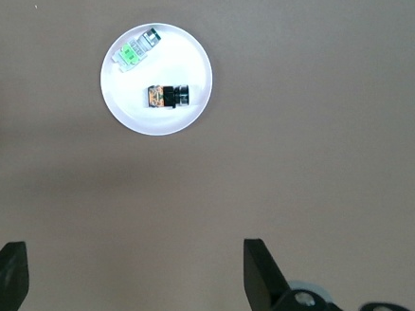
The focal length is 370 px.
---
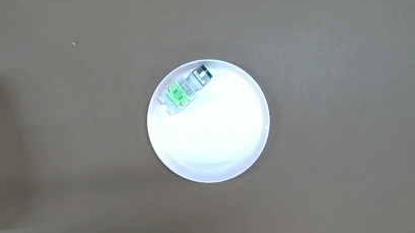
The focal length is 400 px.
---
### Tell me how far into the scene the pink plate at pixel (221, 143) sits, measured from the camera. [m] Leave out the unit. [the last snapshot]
0.614

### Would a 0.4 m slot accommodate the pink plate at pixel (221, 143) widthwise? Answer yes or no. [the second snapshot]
yes

